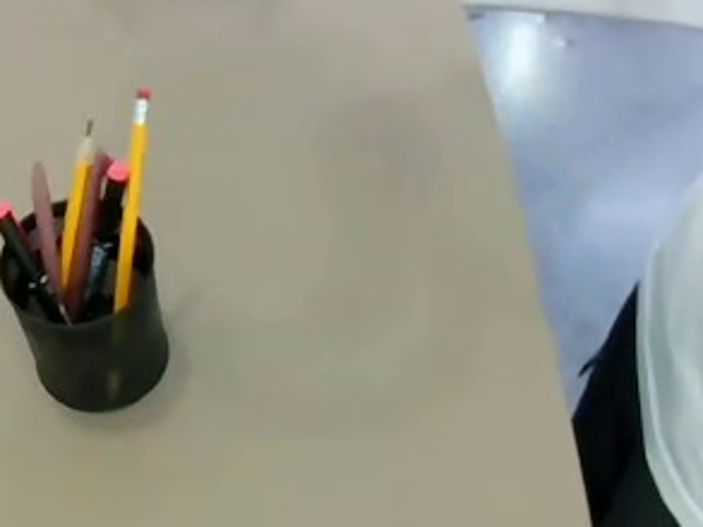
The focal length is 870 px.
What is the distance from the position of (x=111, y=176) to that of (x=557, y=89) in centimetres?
184.9

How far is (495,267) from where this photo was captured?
1.900 feet

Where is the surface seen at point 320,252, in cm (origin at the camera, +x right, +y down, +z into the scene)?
(-2.0, -0.7, 57.2)

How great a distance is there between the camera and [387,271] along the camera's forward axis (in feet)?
1.865

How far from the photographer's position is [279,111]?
0.644m

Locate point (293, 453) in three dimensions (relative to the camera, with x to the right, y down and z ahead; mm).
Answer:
(-32, 108, 486)

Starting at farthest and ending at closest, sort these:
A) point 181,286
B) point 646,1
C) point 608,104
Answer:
point 646,1, point 608,104, point 181,286

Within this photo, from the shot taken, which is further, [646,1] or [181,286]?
[646,1]

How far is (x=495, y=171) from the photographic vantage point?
0.632 meters

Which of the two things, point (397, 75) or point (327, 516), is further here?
point (397, 75)

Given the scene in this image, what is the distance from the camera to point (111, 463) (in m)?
0.469

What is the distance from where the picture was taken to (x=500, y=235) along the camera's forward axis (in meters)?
0.595

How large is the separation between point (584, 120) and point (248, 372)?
5.671 feet

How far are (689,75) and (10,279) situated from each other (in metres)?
2.195

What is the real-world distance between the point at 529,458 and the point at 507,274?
13.2cm

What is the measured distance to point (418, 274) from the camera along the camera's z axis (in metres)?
0.569

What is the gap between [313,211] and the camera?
0.591m

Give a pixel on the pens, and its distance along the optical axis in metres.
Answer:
(80, 221), 0.450 metres
